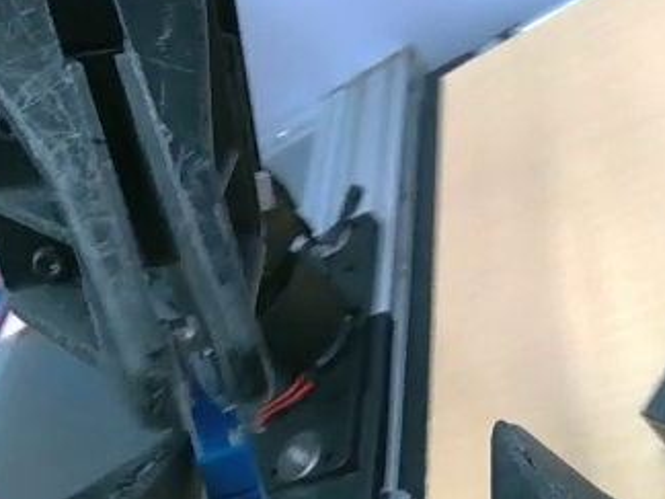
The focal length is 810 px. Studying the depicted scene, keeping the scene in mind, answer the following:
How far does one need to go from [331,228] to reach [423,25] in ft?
0.662

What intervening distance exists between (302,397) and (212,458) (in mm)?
358

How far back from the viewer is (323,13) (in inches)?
26.58

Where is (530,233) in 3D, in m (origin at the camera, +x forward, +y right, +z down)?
(0.448, 0.110, -0.009)

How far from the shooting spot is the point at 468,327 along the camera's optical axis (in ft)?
1.421

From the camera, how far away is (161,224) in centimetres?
13.8

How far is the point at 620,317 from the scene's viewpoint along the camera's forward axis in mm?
369

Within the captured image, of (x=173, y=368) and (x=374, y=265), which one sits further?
(x=374, y=265)

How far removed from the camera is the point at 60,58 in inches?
5.59

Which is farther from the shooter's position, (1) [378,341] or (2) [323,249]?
(2) [323,249]

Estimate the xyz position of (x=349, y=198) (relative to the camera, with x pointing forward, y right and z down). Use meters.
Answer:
(0.588, 0.013, -0.036)

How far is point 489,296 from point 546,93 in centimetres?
15.7

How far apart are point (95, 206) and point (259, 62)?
1.975 feet

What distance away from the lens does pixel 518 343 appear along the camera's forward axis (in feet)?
1.316

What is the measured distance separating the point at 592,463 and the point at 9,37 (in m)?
0.279

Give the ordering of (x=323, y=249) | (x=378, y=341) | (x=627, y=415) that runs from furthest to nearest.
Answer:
(x=323, y=249) → (x=378, y=341) → (x=627, y=415)

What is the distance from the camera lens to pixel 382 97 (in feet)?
2.162

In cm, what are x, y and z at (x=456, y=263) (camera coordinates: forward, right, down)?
(47.4, 7.3, 0.9)

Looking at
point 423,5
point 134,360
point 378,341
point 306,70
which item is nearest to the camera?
point 134,360

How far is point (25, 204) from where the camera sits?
0.533 feet

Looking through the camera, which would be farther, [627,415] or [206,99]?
[627,415]

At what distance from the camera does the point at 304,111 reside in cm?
74.1

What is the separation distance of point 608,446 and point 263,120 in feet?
1.644
